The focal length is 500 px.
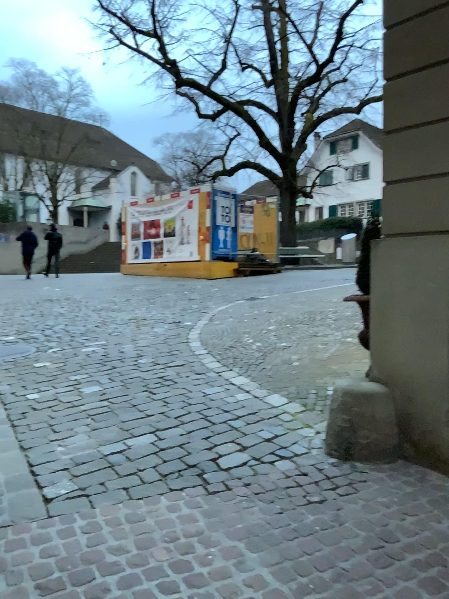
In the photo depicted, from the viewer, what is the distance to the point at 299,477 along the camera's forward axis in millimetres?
2818

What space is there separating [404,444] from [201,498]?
1350 mm

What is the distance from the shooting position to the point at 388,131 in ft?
10.1

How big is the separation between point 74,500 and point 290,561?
1.11 metres

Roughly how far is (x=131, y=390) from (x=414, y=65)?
319 cm

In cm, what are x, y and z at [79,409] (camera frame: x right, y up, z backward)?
(-109, -88, -376)

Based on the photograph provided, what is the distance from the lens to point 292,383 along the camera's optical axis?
4.47 metres

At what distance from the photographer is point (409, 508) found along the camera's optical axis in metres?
2.50

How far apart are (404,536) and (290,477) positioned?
71 centimetres

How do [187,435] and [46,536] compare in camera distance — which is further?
[187,435]

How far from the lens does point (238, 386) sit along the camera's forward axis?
448 cm

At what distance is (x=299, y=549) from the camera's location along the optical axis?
216 cm

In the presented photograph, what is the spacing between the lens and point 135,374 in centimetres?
472

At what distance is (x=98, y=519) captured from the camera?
2.33 m

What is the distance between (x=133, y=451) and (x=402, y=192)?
7.54ft

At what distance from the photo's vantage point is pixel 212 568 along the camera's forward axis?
2021mm

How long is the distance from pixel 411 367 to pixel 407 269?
596 millimetres

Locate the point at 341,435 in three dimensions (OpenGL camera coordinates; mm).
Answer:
(741, -894, -3121)

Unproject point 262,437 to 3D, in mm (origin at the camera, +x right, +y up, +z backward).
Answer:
(261, -984, -3381)
